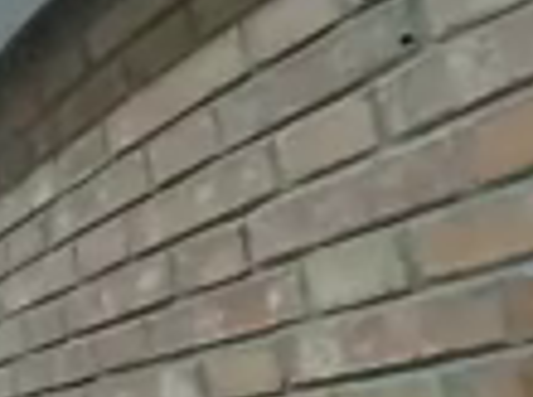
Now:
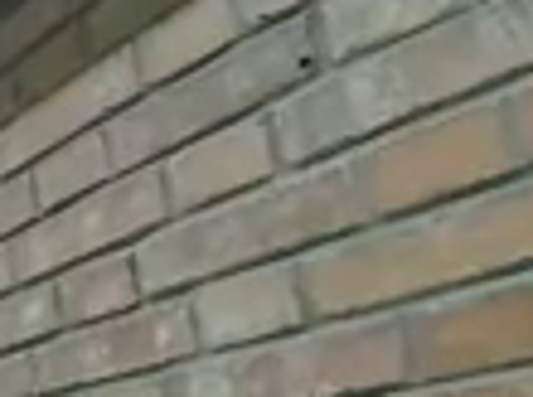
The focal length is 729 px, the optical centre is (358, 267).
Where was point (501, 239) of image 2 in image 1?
out of view
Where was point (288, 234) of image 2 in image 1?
[393, 203]
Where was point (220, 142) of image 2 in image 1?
[326, 117]
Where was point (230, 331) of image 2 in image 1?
[337, 295]
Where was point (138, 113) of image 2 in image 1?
[246, 92]
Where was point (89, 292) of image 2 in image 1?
[203, 261]
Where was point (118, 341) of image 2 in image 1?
[231, 306]
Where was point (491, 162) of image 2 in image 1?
out of view
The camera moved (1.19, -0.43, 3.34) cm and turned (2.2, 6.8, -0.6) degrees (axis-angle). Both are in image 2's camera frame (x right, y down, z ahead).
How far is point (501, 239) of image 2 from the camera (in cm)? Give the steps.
Same point in image 1: out of view, so can't triangulate
Depth: about 45.9 cm
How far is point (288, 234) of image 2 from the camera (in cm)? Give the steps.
Same point in image 1: (393, 203)
Lens distortion: small
With the camera's turn undone = (393, 203) rotated by (-2.2, -6.8, 0.6) degrees = (307, 231)
Parallax in x = 307 - 288 = 19 px
Pixels from centre = 307 - 358 = -51 px
Depth = (focal length * move right - pixels from centre * move ahead) / parallax = (729 * 1.19 - (-51) * 3.34) / 19 = (867.51 - (-170.34)) / 19 = 1037.85 / 19 = 54.6 cm
